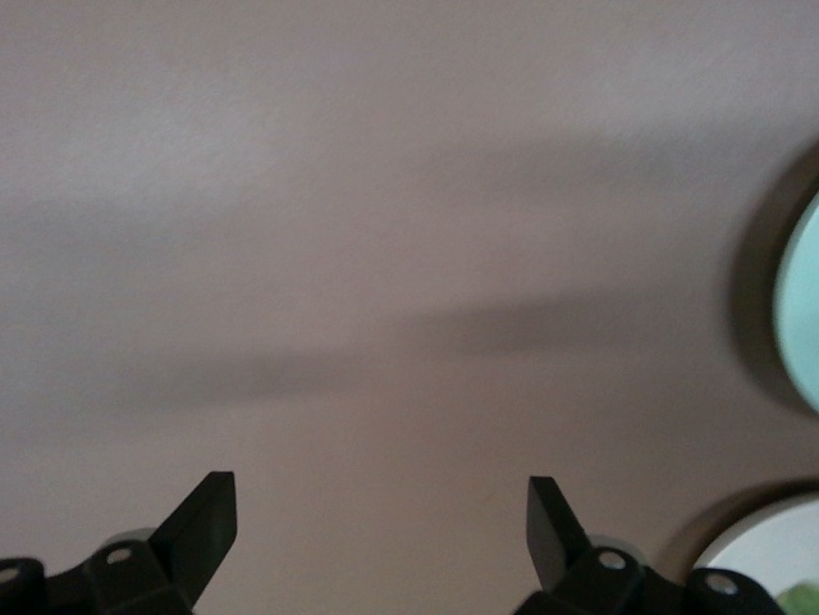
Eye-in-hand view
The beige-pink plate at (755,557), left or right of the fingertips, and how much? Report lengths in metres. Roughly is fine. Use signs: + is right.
0.25
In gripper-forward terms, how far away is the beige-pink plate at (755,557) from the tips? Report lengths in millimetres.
172
